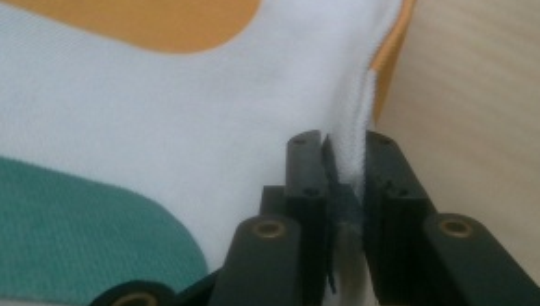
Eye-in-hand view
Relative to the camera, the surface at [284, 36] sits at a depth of 6.8 in.
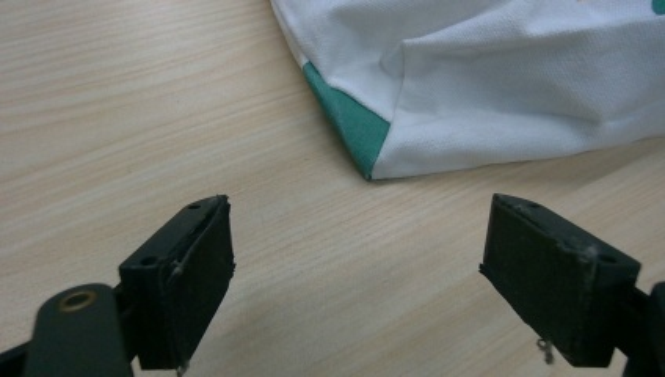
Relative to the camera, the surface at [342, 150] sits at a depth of 6.2 in.
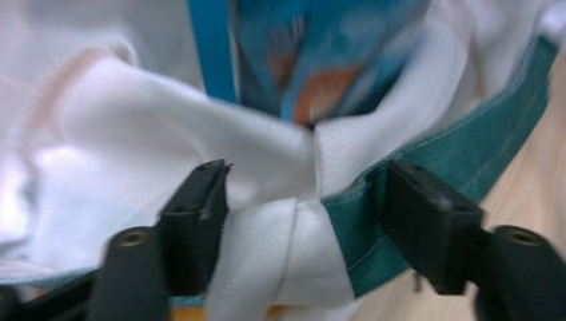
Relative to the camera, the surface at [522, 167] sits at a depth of 7.7 in.
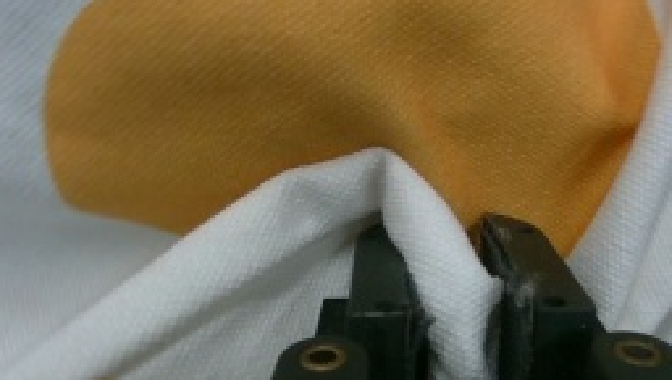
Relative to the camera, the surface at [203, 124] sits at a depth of 5.1 in.
